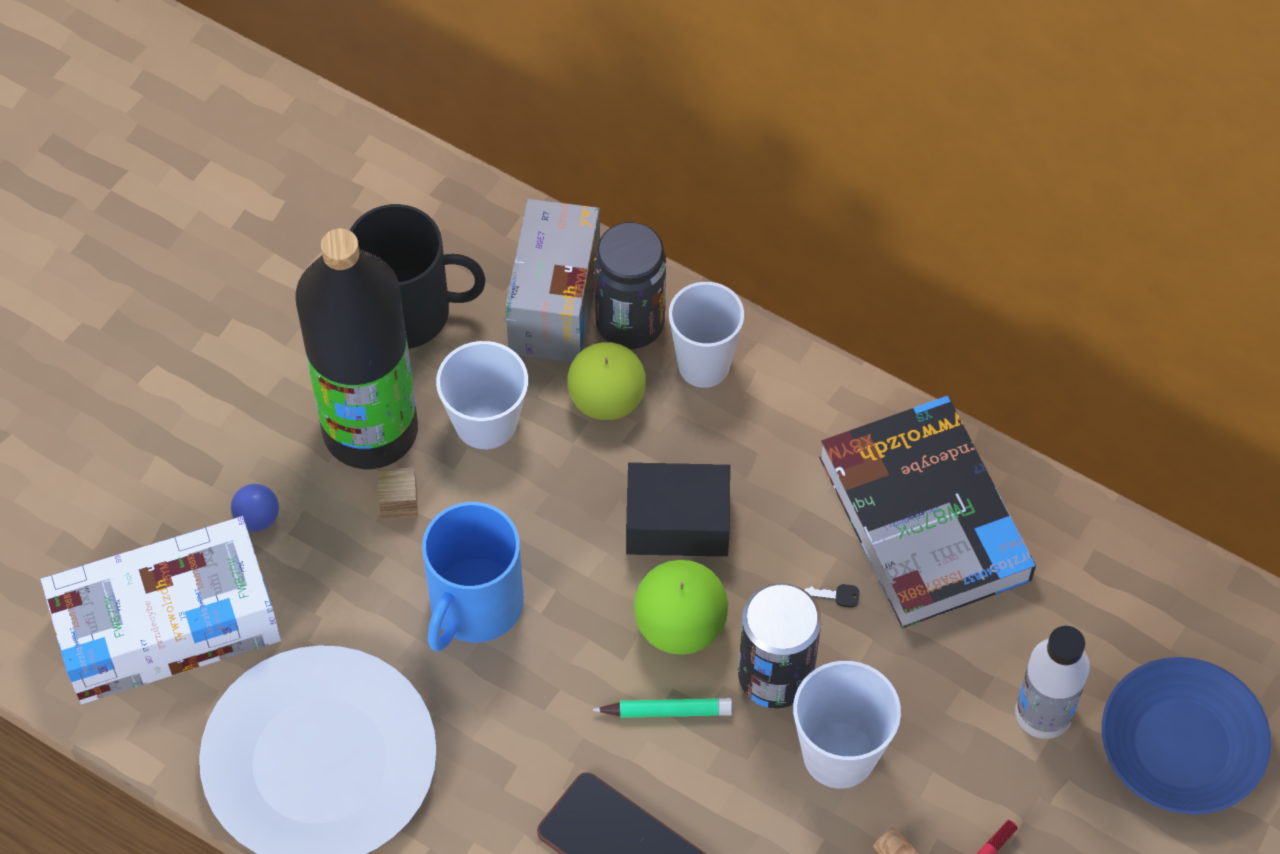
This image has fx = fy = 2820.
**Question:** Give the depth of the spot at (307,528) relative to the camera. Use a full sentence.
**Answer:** From the viewpoint of this photo, the spot at (307,528) is 8.3 ft away.

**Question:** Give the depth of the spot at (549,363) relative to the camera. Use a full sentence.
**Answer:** From where the picture was taken, the spot at (549,363) is about 8.6 ft away.

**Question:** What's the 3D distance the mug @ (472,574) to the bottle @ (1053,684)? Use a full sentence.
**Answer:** The estimated distance from the bottle @ (1053,684) to the mug @ (472,574) is 1.7 ft.

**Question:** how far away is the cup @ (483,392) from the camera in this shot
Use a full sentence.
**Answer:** The cup @ (483,392) lies at roughly 8.5 ft from the camera.

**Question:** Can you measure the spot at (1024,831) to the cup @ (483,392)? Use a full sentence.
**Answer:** Taking depth into account, the spot at (1024,831) and the cup @ (483,392) are 2.1 ft apart.

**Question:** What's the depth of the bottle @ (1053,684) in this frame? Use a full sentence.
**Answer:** The picture puts the bottle @ (1053,684) at a depth of 7.7 ft.

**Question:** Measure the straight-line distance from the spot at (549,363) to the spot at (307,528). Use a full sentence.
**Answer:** Between the spot at (549,363) and the spot at (307,528), the distance is 0.9 ft.

